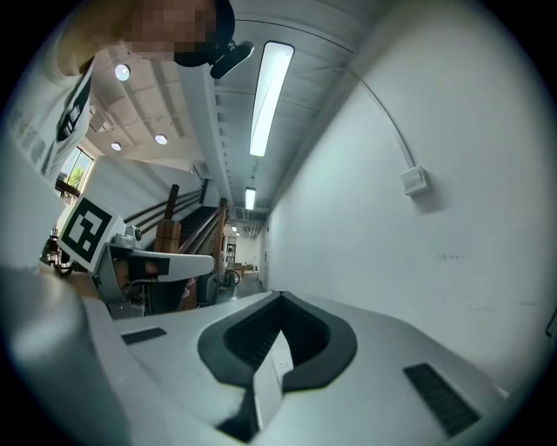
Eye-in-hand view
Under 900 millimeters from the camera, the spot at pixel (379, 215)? yes
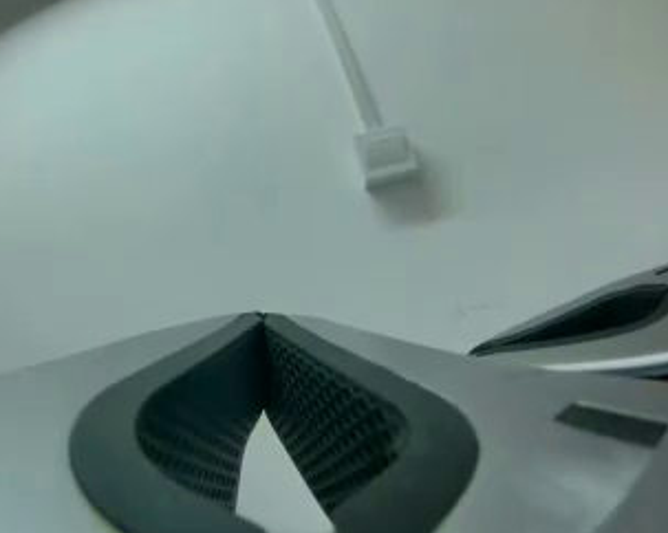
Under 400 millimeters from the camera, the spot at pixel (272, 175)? no
